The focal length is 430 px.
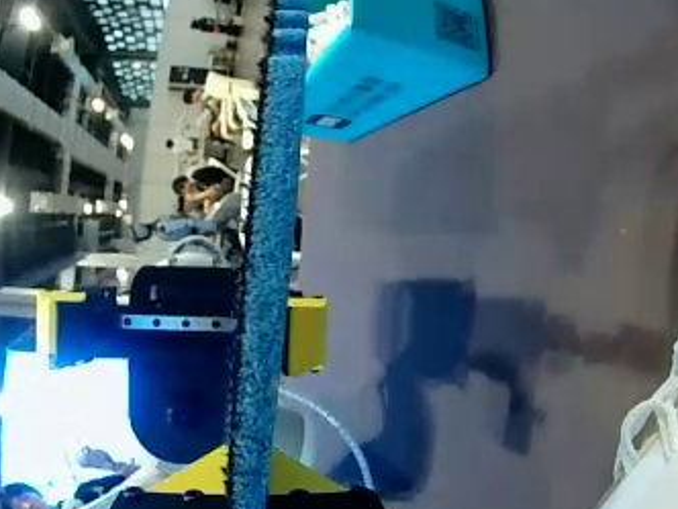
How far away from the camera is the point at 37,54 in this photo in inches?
229.50

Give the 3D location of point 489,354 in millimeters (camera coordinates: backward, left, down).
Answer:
(-349, -132, 82)

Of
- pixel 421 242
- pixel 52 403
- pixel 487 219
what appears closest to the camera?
pixel 487 219

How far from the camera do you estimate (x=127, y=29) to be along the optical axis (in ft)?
22.496

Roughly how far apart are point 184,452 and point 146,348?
5.9 cm

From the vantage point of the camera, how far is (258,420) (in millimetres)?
66

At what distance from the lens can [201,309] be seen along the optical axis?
0.666ft

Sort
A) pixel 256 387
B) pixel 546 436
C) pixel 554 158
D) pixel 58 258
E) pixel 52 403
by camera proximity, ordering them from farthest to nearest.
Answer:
pixel 58 258
pixel 52 403
pixel 554 158
pixel 546 436
pixel 256 387

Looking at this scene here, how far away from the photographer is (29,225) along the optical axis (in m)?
6.246

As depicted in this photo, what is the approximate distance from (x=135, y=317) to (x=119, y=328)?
12 mm

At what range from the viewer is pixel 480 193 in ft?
1.241

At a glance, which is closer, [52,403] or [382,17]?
[382,17]

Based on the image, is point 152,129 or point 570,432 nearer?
point 570,432

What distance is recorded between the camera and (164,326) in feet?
0.633

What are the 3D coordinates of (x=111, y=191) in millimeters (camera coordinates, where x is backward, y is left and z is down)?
(-7213, 4217, -1274)

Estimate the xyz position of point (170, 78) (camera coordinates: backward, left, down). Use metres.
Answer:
(-6.806, 2.852, -3.217)

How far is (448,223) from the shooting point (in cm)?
42.6

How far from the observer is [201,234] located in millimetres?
3335

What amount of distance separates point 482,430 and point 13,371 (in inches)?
75.34

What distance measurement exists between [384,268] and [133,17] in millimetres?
8619

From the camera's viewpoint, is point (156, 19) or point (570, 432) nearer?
point (570, 432)

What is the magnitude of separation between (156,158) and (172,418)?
7.446 meters

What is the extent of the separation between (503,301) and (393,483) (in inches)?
10.44
